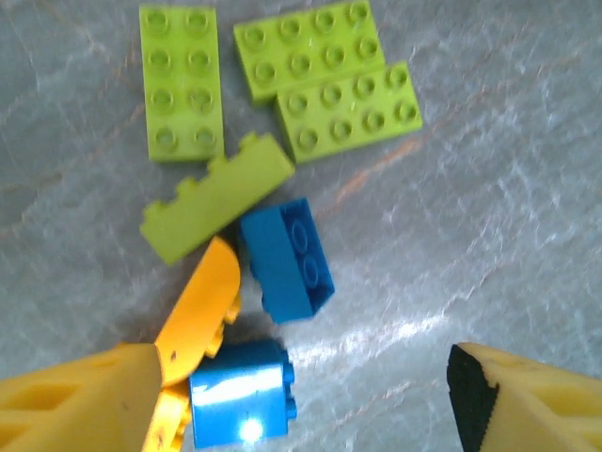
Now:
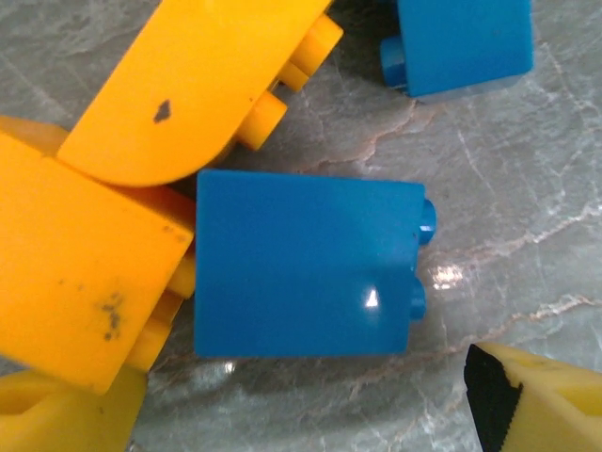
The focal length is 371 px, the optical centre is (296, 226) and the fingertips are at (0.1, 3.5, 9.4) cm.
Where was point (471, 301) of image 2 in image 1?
[346, 394]
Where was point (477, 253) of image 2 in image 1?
[343, 368]
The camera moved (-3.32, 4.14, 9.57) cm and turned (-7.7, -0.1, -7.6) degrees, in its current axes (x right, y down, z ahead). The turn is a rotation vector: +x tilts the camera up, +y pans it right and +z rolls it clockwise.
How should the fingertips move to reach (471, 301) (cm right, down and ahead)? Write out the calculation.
In image 1: (346, 394)
Lens distortion: small
With the camera's turn undone = (346, 394) rotated by (7.7, 0.1, 7.6) degrees = (326, 342)
Disparity in x = 326 - 471 = -145 px
Pixels from centre = 326 - 296 = 30 px
Depth = (focal length × move right - pixels from centre × move ahead) / disparity = (371 × (-3.32) - 30 × 9.57) / (-145) = (-1231.72 - 287.1) / (-145) = -1518.82 / (-145) = 10.5 cm
Right of the camera = (x - centre x) × depth / focal length = (471 - 296) × 10.5 / 371 = 5.0 cm
Down from the camera = (y - centre y) × depth / focal length = (301 - 226) × 10.5 / 371 = 2.1 cm
From the fingertips = (right, down, depth) - fingertips = (5.0, 2.1, 10.5) - (0.1, 3.5, 9.4) = (4.9, -1.4, 1.1) cm
Between the fingers? no
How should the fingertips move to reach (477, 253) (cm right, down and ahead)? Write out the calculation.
In image 1: (343, 368)
Lens distortion: small
With the camera's turn undone = (343, 368) rotated by (7.7, 0.1, 7.6) degrees = (327, 318)
Disparity in x = 327 - 477 = -150 px
Pixels from centre = 327 - 296 = 31 px
Depth = (focal length × move right - pixels from centre × move ahead) / disparity = (371 × (-3.32) - 31 × 9.57) / (-150) = (-1231.72 - 296.67) / (-150) = -1528.39 / (-150) = 10.2 cm
Right of the camera = (x - centre x) × depth / focal length = (477 - 296) × 10.2 / 371 = 5.0 cm
Down from the camera = (y - centre y) × depth / focal length = (253 - 226) × 10.2 / 371 = 0.7 cm
From the fingertips = (right, down, depth) - fingertips = (5.0, 0.7, 10.2) - (0.1, 3.5, 9.4) = (4.9, -2.8, 0.8) cm
Between the fingers? no
